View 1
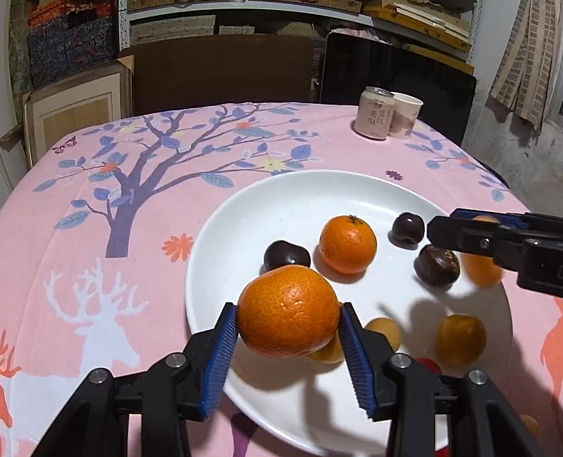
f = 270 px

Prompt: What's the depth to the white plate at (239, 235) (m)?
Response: 0.213 m.

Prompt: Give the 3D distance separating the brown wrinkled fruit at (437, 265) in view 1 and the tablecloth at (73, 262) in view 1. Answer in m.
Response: 0.325 m.

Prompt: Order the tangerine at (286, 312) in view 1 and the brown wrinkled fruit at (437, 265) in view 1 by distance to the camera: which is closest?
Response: The tangerine.

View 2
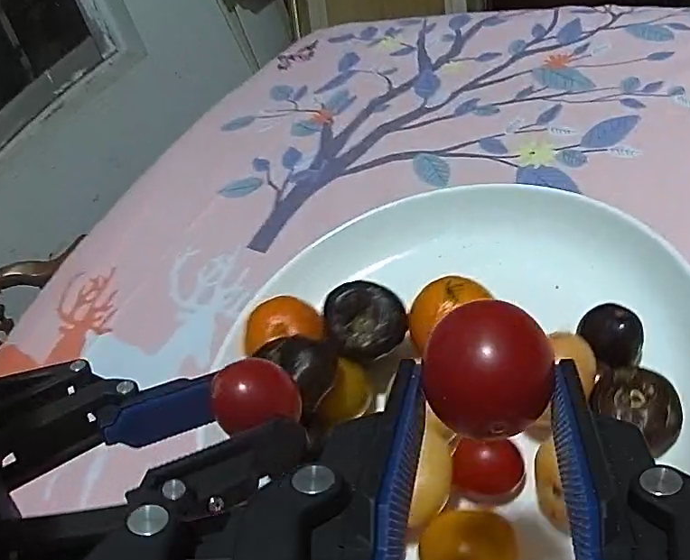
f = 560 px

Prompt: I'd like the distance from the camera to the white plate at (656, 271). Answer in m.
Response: 0.241 m.

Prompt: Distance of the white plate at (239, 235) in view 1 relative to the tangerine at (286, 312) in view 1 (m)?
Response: 0.123 m.

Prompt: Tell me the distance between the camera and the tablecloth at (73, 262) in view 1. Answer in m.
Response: 0.192 m.

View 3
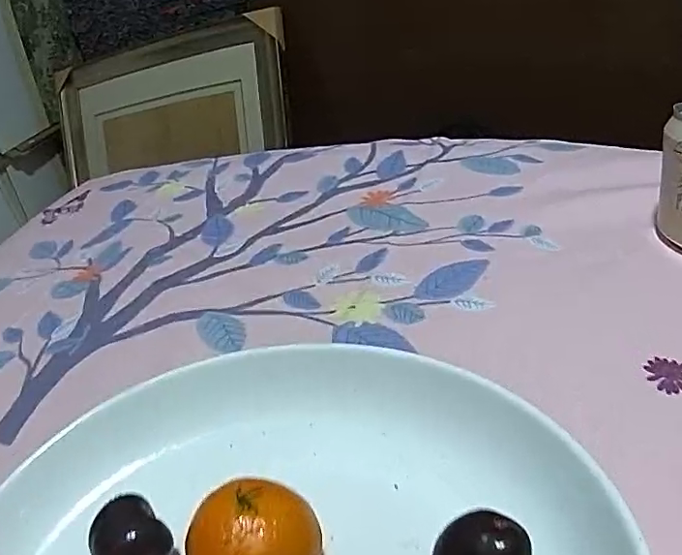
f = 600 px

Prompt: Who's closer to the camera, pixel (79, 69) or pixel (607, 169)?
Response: Pixel (607, 169).

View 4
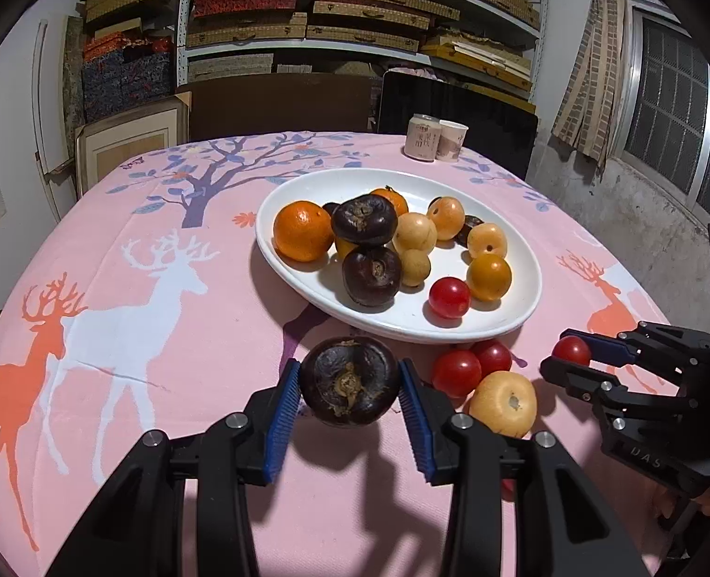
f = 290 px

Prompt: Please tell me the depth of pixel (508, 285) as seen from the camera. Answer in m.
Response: 0.204 m.

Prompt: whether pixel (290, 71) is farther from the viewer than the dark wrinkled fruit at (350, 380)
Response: Yes.

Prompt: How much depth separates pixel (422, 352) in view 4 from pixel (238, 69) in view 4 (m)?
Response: 0.755 m.

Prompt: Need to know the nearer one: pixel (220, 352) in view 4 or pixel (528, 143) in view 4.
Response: Pixel (220, 352) in view 4.

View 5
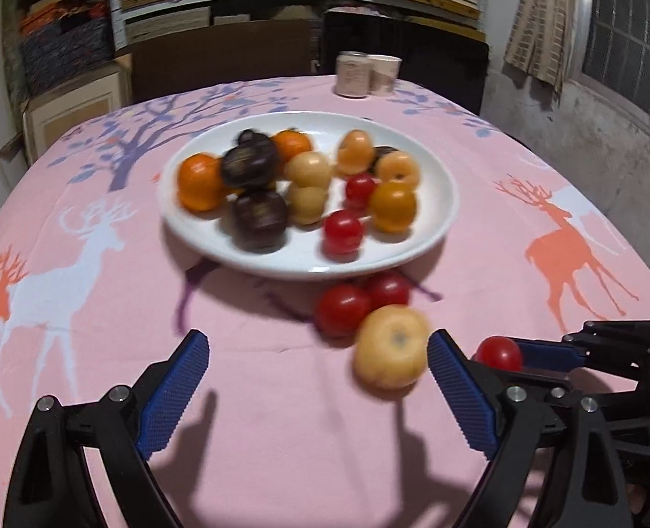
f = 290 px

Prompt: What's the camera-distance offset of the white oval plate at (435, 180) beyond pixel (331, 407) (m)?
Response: 0.113 m.

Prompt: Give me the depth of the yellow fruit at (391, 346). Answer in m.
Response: 0.137 m.

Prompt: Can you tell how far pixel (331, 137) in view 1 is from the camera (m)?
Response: 0.436 m.

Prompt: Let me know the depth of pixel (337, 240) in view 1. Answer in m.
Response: 0.190 m.

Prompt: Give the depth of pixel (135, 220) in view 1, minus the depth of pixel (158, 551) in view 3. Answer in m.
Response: 0.054 m.

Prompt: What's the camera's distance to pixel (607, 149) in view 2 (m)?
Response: 0.354 m.

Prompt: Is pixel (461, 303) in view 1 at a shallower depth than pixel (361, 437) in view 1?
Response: No.

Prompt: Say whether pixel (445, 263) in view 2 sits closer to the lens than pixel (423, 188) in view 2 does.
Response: Yes.

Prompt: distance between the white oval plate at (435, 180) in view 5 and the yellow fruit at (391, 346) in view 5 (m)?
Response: 0.181 m.

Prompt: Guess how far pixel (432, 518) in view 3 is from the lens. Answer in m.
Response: 0.202 m.

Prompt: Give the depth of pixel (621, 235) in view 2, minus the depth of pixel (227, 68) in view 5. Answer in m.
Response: -0.763 m.

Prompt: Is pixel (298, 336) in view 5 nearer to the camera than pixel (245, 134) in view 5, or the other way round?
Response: Pixel (298, 336) in view 5.

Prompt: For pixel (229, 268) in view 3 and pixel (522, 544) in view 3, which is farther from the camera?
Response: Pixel (229, 268) in view 3.

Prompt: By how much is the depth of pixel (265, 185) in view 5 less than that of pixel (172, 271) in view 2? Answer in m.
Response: 0.256 m.

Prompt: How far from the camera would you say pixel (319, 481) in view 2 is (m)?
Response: 0.084 m.

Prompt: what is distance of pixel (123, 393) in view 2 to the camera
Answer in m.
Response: 0.185 m.

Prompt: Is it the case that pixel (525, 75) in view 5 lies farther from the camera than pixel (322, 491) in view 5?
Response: Yes.

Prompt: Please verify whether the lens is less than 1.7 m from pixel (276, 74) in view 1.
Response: Yes.

